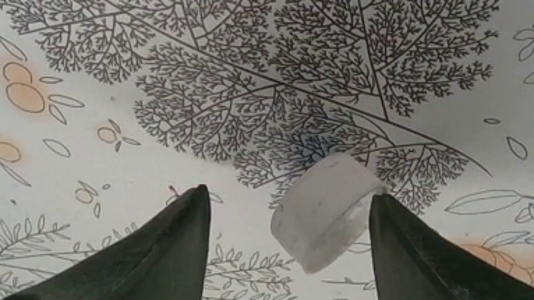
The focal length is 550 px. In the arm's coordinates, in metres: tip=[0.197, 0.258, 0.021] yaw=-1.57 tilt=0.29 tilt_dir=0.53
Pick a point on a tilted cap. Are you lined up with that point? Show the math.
Tilted cap: at (325, 211)
Spot straight below the gripper: (289, 202)
Gap right in the picture ~ 0.011 m
Gap up in the picture ~ 0.006 m
Picture right, in the arm's axes = (cos(yaw), sin(yaw)) = (cos(-1.57), sin(-1.57)) = (0.001, -1.000)
Picture up, in the arm's axes = (-sin(yaw), cos(yaw)) = (1.000, 0.001)
Move = gap right * picture right + gap up * picture up = 0.011 * (0.001, -1.000) + 0.006 * (1.000, 0.001) = (0.006, -0.011) m
New position = tip + move = (0.197, 0.258) + (0.006, -0.011) = (0.203, 0.247) m
Length of the move = sqrt(0.006**2 + (-0.011)**2) = 0.013 m
Lined up (within 0.02 m)? 0.013 < 0.02, so yes
